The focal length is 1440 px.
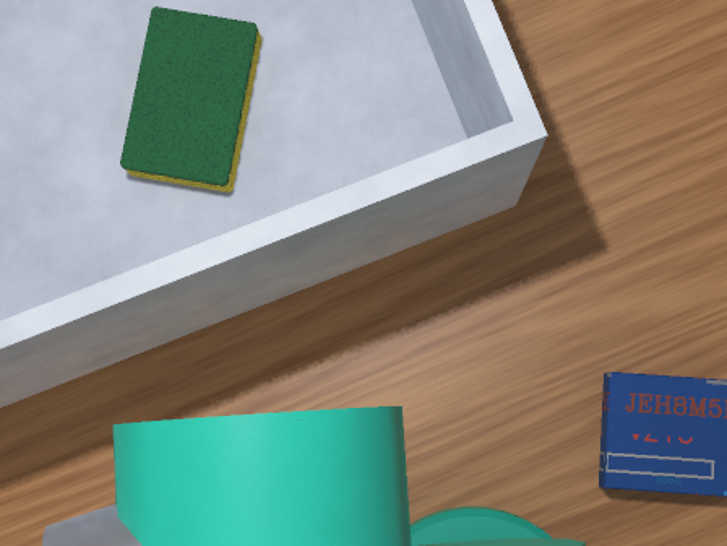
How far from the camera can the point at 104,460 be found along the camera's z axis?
87.3 centimetres

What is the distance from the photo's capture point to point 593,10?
2.921ft

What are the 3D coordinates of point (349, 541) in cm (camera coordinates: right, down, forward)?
(-0.5, 9.0, 48.7)

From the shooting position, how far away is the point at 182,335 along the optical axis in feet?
2.867

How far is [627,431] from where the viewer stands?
2.744 feet

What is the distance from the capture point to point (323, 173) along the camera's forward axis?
34.76 inches

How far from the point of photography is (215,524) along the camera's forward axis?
0.479m

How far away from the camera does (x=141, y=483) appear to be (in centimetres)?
49.5

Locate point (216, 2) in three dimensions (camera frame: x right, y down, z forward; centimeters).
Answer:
(-9.2, -16.9, 89.7)

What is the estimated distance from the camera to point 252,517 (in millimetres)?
479

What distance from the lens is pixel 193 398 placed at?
87.5 centimetres
